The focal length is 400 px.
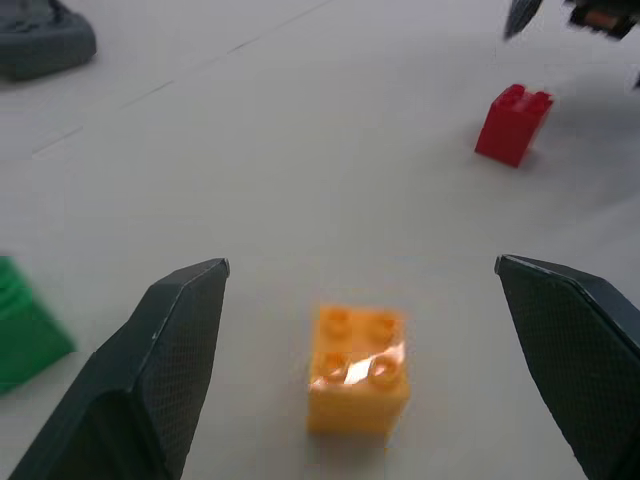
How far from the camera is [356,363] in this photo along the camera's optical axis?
0.13 m

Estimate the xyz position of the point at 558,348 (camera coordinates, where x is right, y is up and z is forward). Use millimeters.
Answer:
(46, -21, 75)

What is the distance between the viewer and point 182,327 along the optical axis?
7.0cm

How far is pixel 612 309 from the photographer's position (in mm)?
66

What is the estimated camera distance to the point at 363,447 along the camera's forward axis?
134 millimetres

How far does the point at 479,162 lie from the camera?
25.9 centimetres

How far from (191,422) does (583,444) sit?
69mm

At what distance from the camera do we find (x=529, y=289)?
86 millimetres

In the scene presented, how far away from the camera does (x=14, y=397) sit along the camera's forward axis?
0.14 meters

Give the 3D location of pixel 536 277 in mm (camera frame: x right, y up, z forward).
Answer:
(46, -8, 83)

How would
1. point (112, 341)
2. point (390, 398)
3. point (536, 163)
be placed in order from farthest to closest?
point (536, 163) → point (390, 398) → point (112, 341)

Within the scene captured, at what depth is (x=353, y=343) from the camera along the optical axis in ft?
0.43

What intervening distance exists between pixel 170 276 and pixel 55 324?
103 millimetres

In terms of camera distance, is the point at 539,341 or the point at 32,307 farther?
the point at 32,307

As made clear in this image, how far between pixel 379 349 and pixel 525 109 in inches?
7.74

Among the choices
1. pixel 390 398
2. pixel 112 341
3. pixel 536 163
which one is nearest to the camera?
pixel 112 341

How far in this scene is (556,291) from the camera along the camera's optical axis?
7.6 cm

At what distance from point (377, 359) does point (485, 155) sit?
7.52 inches

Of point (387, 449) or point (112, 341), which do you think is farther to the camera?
point (387, 449)

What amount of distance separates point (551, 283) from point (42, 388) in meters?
0.17

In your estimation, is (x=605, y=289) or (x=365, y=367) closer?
(x=605, y=289)

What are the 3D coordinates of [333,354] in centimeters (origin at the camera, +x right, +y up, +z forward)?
(0.4, -3.7, 12.9)
